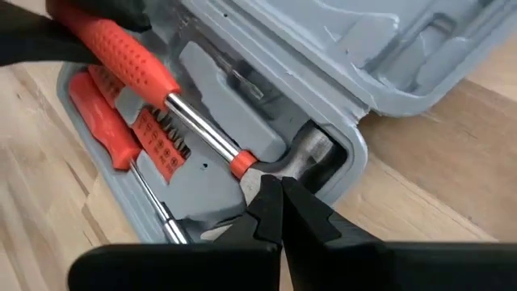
Moving the raised lid away from the photo's centre by pushing: which side is the pusher on, right or left?
left
Sharing only one half of the picture, left or right, which half would mostly leave out the raised lid?
left
